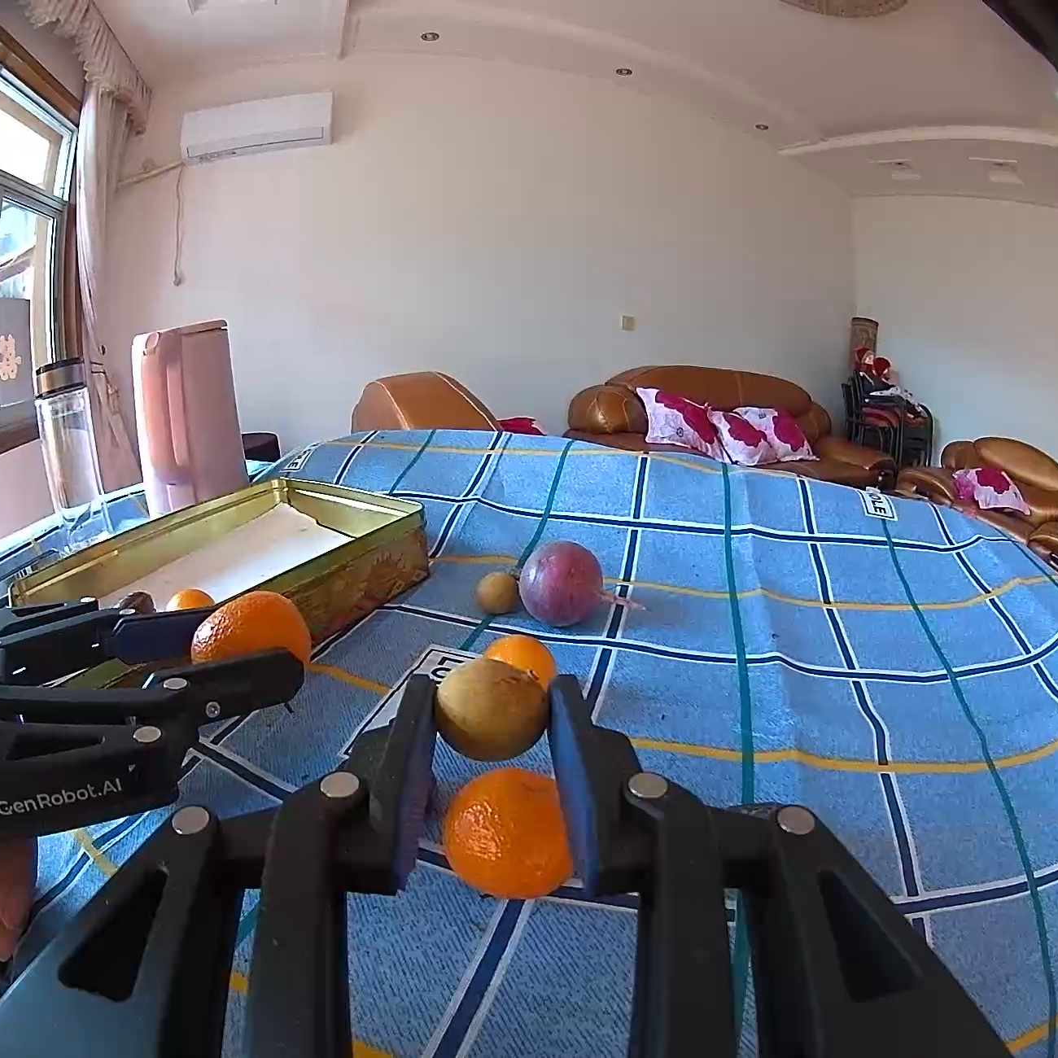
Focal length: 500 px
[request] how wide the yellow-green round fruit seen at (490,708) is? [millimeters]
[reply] 26 mm
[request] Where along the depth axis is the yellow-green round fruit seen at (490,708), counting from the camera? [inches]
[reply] 4.1 in
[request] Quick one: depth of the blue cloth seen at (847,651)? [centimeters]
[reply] 24.7 cm
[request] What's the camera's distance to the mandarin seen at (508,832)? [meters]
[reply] 0.130 m
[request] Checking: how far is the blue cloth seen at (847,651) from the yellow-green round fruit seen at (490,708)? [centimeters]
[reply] 26.4 cm
